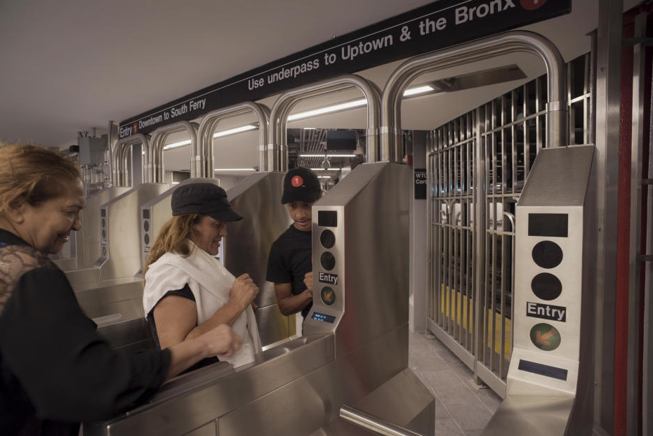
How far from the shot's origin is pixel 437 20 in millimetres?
1895

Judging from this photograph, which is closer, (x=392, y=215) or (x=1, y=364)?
(x=1, y=364)

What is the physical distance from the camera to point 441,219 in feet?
14.9

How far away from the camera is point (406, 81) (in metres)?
1.67

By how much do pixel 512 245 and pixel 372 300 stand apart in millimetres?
1912

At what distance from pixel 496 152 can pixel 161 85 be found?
2.79 meters

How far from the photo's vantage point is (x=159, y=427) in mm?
896

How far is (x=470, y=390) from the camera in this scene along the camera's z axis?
3.57m

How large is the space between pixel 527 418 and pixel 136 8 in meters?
2.28

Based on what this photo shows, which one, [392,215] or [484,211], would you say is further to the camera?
[484,211]

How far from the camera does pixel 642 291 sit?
185 cm

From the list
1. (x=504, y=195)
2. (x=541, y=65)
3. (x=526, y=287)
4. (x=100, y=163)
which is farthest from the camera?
(x=100, y=163)

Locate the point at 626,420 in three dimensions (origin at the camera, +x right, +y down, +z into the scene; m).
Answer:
(1.40, 0.95, 1.86)

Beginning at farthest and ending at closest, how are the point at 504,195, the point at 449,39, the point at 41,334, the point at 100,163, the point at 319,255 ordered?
the point at 100,163, the point at 504,195, the point at 449,39, the point at 319,255, the point at 41,334

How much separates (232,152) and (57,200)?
5.81m

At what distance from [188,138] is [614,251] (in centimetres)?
474

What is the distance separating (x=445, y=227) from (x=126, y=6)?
3540 mm

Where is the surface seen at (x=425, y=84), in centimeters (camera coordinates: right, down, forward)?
(70, -93, 278)

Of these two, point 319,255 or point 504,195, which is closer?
point 319,255

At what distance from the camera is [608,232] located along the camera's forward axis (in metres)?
1.57

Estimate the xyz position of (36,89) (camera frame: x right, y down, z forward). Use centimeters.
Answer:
(-241, -107, 333)

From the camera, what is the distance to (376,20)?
6.93ft

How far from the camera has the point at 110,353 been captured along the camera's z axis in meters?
0.74
